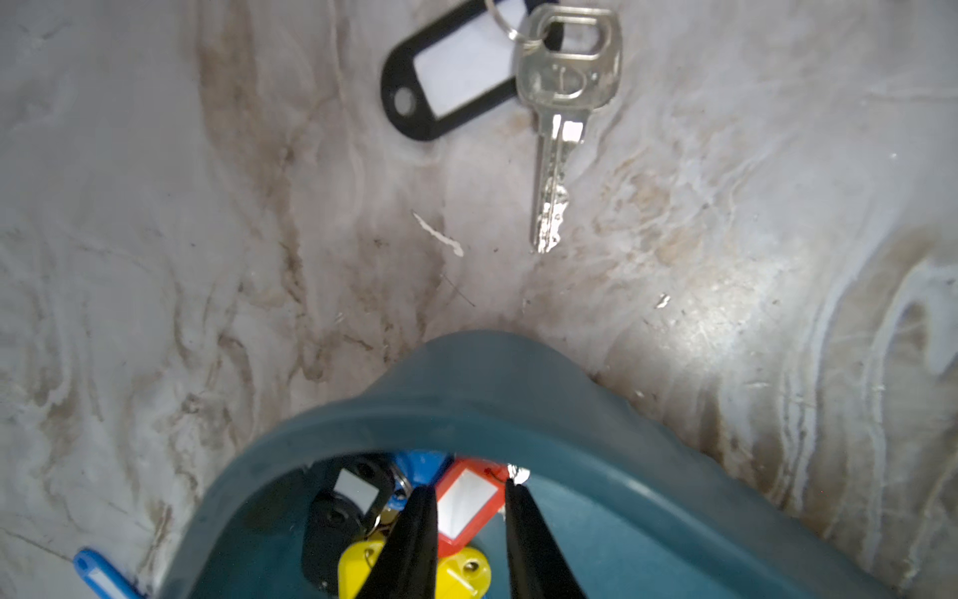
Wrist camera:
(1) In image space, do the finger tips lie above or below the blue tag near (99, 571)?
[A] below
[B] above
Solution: B
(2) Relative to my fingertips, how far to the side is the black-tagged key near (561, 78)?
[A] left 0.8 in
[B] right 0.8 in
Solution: B
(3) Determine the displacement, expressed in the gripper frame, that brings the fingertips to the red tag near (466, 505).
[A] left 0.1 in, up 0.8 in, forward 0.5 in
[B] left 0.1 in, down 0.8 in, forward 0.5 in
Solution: B
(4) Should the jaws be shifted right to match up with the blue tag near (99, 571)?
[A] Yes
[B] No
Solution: B
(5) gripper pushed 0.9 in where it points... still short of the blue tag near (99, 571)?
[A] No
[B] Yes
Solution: B
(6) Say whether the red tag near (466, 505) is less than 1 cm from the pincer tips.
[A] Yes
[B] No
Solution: B
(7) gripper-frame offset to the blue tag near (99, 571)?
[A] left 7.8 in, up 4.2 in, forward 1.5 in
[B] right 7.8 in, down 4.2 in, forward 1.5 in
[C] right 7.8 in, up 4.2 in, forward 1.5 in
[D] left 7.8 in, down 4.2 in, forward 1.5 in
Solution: D
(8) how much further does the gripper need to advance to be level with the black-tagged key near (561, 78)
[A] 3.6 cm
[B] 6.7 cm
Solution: A
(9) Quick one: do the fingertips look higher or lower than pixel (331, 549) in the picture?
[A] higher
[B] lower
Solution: A
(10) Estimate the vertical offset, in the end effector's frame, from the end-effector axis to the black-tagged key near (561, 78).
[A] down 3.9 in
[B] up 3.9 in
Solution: B
